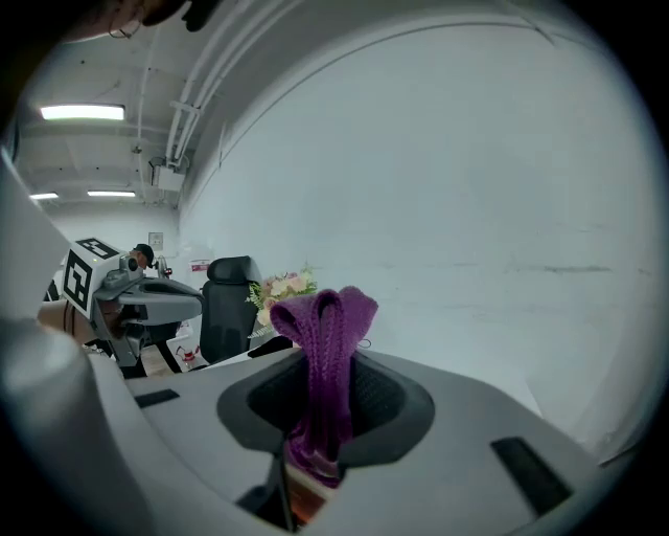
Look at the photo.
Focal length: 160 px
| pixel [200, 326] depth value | 110.4 cm. |
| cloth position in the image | [324, 356] |
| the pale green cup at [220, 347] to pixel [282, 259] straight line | Can't see any pale green cup. |
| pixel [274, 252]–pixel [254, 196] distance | 39.6 cm. |
